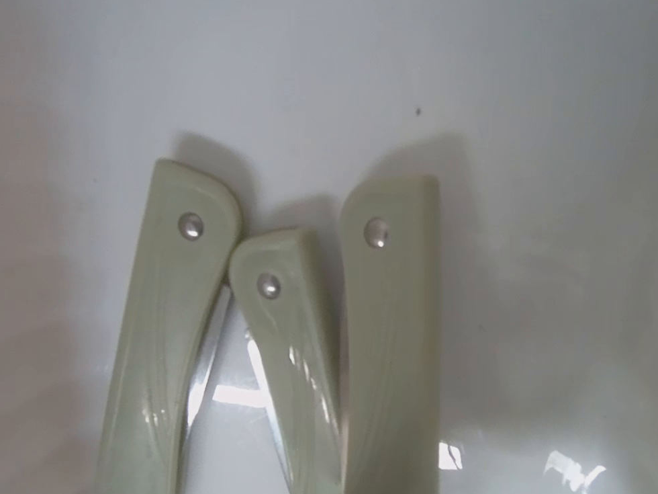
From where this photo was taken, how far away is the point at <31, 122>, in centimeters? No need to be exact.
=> 11 cm.
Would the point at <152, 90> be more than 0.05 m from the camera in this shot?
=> Yes.
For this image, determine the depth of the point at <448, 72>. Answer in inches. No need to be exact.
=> 4 in.
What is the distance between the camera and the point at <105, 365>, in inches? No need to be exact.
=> 5 in.
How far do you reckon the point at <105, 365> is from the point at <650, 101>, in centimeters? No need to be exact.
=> 15 cm.
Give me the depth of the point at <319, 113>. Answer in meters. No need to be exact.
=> 0.11 m.
